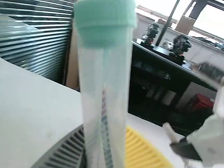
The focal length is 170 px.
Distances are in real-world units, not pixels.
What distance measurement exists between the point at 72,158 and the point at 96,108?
0.138 feet

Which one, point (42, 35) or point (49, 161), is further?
point (42, 35)

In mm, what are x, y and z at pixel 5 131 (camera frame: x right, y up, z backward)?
(-217, -96, -361)

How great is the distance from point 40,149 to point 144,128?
11.62 inches

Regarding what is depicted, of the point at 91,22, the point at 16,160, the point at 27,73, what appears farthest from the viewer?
the point at 27,73

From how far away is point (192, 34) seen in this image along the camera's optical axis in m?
2.008

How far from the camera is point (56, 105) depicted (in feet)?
1.590

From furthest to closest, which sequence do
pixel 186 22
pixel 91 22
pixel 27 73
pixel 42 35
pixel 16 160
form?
pixel 186 22 → pixel 42 35 → pixel 27 73 → pixel 16 160 → pixel 91 22

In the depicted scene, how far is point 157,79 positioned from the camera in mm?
624

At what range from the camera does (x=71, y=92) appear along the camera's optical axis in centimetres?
56.4

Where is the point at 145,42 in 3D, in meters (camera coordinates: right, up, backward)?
(0.237, 0.288, -1.228)

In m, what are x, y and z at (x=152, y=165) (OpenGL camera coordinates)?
(0.029, -0.058, -0.124)

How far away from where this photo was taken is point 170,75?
1.925ft

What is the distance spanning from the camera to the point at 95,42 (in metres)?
0.102

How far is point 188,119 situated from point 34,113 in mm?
569

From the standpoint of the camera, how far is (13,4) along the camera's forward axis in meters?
0.700

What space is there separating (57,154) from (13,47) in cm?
78.9

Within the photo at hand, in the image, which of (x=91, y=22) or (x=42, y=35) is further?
(x=42, y=35)

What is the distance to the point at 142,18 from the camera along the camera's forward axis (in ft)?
6.389

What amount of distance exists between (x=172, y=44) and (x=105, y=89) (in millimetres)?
1364

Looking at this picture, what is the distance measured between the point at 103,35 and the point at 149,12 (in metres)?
2.098

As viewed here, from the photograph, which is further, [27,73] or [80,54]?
[27,73]

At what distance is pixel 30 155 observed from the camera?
0.331 m
